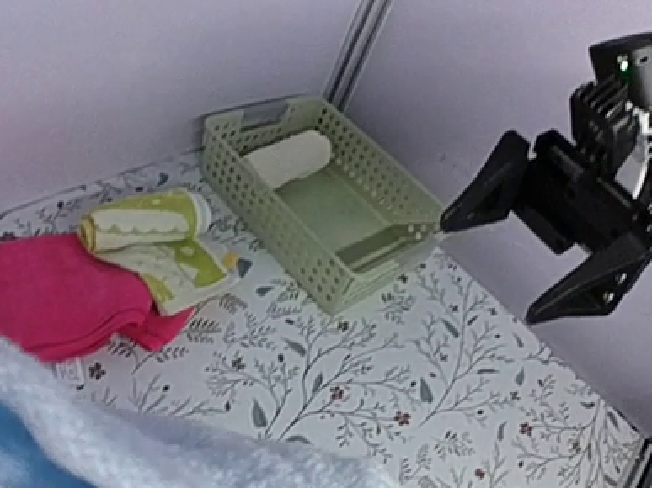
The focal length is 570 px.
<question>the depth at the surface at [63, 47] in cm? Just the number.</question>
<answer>50.4</answer>
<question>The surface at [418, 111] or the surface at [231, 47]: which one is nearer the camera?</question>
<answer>surface at [231, 47]</answer>
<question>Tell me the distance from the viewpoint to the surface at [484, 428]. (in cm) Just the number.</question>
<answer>61.0</answer>
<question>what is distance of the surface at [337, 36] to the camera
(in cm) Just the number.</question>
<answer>81.5</answer>
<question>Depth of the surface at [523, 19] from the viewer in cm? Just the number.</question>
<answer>66.8</answer>
